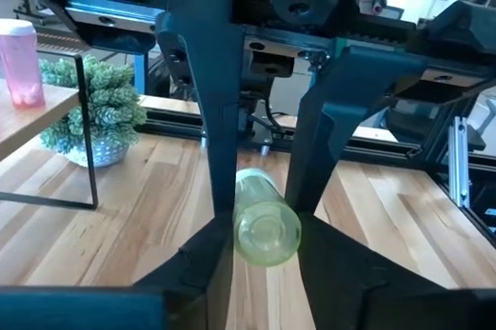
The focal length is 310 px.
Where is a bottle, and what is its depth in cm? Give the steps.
Location: (266, 220)
Edge pixels: (233, 217), (297, 217)
Span in pixels = 297 − 233 = 64 px
Real span ≈ 2.1 cm
Depth = focal length × real span / span in pixels = 310 × 2.1 / 64 = 10.2 cm
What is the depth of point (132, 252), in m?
0.324
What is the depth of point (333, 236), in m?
0.084
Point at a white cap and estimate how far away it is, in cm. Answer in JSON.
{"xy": [4, 27], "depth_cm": 22.1}
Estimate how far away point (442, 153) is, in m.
0.550
